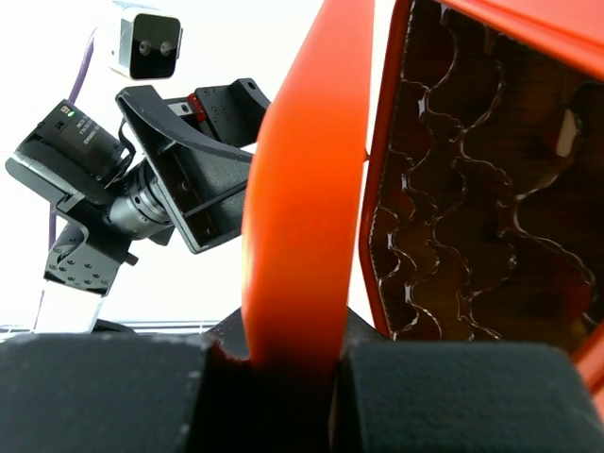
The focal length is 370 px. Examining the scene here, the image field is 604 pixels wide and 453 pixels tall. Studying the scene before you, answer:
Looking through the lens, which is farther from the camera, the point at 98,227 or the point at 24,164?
the point at 98,227

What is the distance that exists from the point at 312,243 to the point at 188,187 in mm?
176

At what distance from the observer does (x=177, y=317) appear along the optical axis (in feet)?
2.88

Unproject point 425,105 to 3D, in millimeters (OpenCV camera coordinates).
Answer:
(56, -56, 170)

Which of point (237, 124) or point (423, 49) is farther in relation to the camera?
point (237, 124)

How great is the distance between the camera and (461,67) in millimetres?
157

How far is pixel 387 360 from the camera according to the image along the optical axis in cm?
3.4

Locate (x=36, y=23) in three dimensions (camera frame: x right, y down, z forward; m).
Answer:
(-0.387, -0.294, 0.531)

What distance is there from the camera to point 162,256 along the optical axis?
0.80m

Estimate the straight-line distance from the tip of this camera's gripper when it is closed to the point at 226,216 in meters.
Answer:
0.08

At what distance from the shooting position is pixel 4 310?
74.3 centimetres

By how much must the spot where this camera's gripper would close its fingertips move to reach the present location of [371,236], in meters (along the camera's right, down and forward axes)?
(0.054, -0.010, 0.129)

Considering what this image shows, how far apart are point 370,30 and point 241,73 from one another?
56.5 centimetres

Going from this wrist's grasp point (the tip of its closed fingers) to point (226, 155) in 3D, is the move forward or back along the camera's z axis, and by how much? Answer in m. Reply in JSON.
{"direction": "forward", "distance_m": 0.048}

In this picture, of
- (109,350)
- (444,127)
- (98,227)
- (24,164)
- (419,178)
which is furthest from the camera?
(98,227)

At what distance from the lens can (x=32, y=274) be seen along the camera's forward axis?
2.338 feet

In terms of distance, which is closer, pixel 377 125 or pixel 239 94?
pixel 377 125

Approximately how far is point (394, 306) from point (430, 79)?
135 mm

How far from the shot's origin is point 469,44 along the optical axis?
151 millimetres

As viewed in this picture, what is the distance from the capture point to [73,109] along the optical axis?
0.26 metres

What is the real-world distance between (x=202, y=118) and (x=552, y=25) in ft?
0.74

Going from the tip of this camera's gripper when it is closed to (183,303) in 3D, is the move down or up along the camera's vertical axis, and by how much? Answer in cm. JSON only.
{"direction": "down", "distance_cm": 16.3}

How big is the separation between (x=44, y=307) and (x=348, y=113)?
423 mm

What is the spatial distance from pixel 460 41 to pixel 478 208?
0.07 m

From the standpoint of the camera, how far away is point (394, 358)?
3.4 centimetres

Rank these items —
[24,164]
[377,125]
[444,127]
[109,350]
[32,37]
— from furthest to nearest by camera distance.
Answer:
[32,37]
[24,164]
[377,125]
[444,127]
[109,350]

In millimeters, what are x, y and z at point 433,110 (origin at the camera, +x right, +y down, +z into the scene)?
(59, -53, 168)
